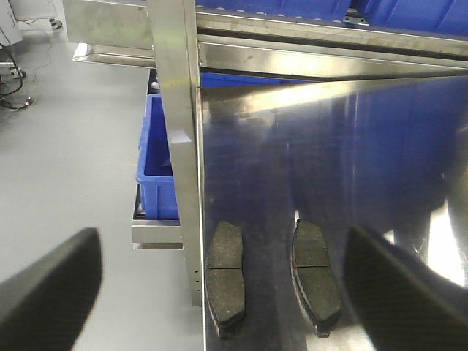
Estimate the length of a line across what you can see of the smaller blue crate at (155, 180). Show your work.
True span ≈ 28.8 cm
Edges: (145, 113), (161, 219)
Span in the image = √((161 - 145)² + (219 - 113)²) = 107 px
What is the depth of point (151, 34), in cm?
50.4
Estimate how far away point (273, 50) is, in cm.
55.1
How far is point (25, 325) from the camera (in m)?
0.075
